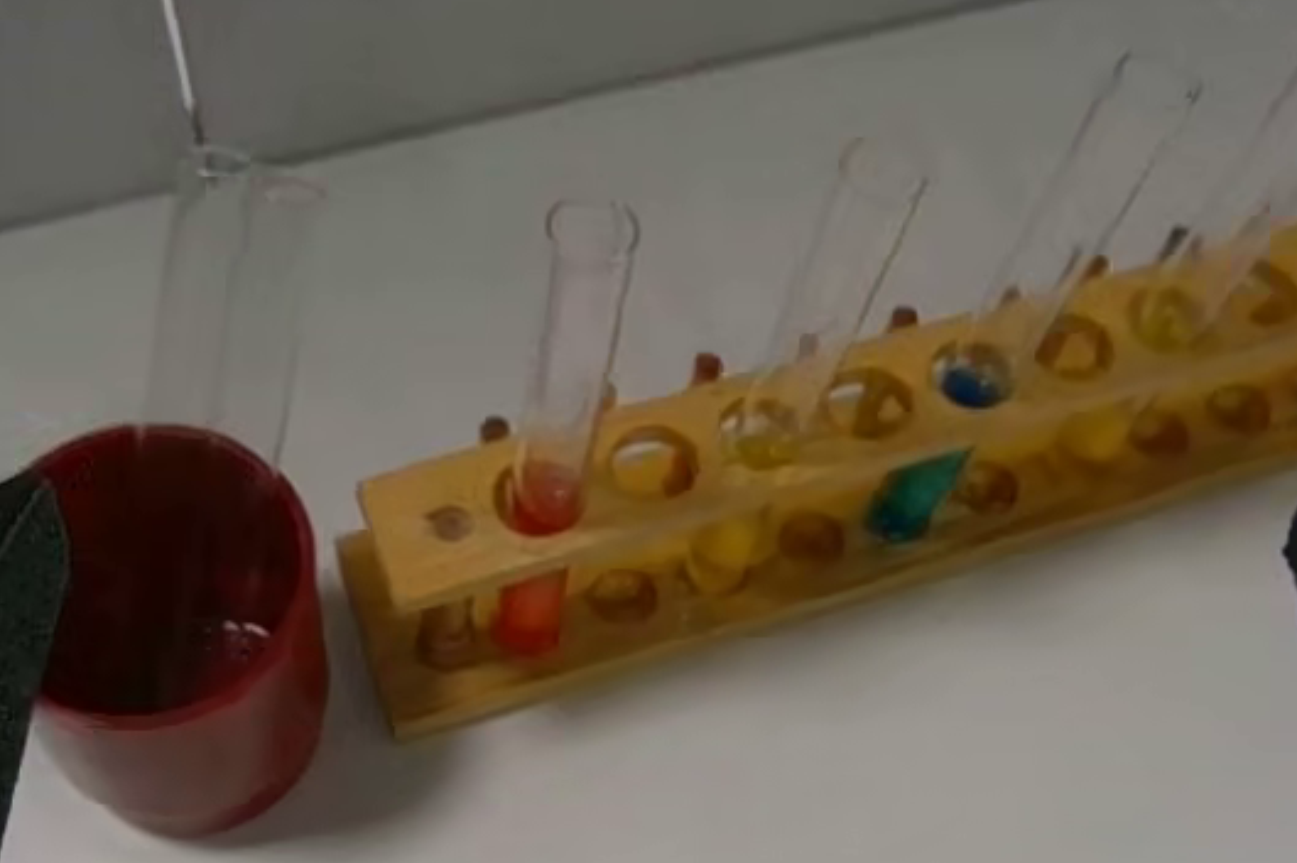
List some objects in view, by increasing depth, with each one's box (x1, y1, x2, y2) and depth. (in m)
1. red cup: [34, 424, 329, 838]; 0.438 m
2. glass test tube: [130, 145, 324, 704]; 0.524 m
3. glass test tube: [865, 54, 1201, 544]; 0.580 m

